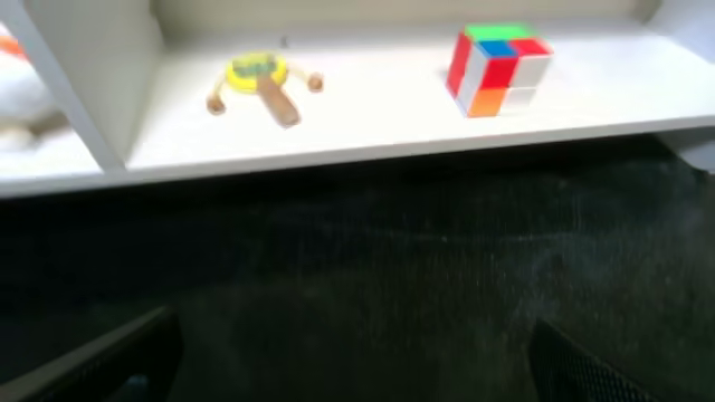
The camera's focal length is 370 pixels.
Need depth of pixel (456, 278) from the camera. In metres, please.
About 0.296 metres

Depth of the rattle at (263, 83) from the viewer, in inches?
About 11.6 inches

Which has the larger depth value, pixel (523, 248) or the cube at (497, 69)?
Pixel (523, 248)

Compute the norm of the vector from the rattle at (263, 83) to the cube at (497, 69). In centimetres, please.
About 17.8 centimetres

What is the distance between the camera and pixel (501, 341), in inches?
About 10.4 inches

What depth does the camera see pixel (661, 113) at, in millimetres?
About 307 millimetres

